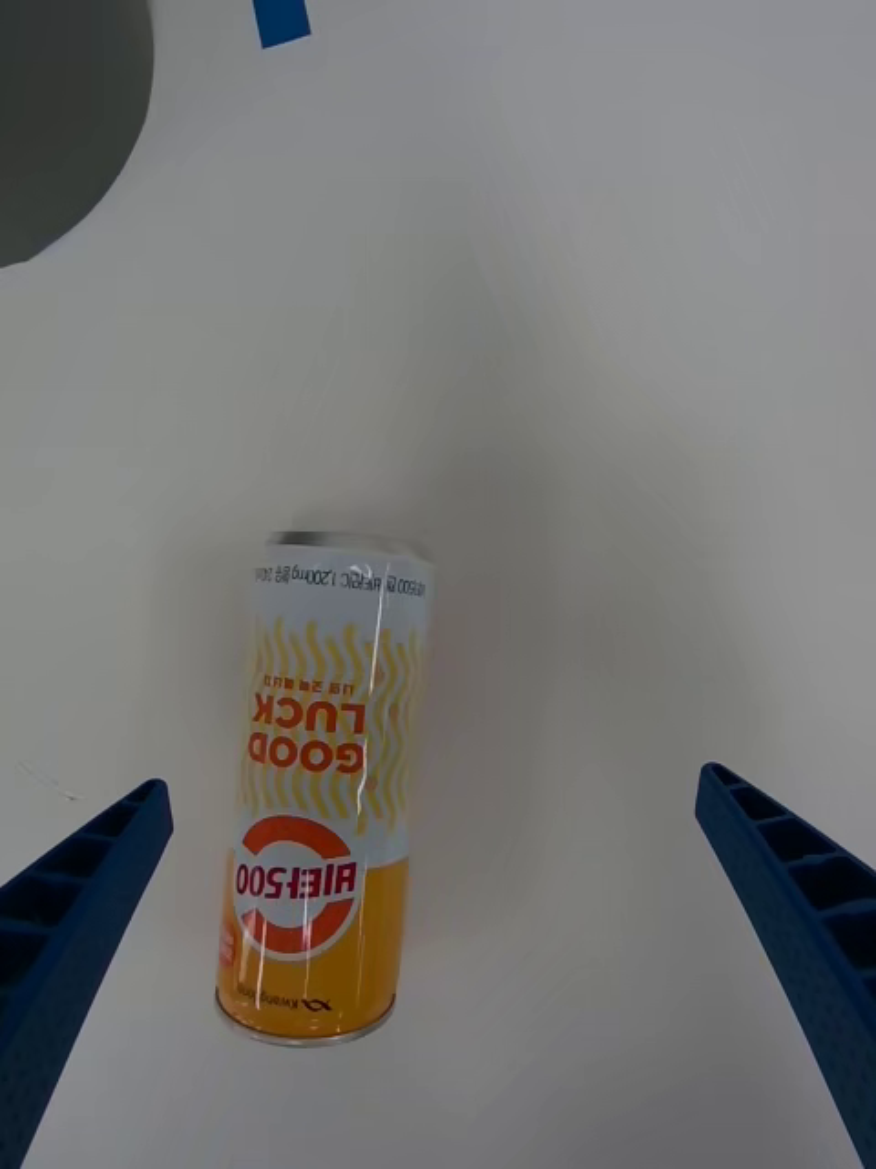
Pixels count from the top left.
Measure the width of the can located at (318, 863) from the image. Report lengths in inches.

1.8 in.

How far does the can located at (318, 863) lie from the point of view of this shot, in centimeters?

18.6 cm.

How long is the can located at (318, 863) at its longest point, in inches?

5.2 in.

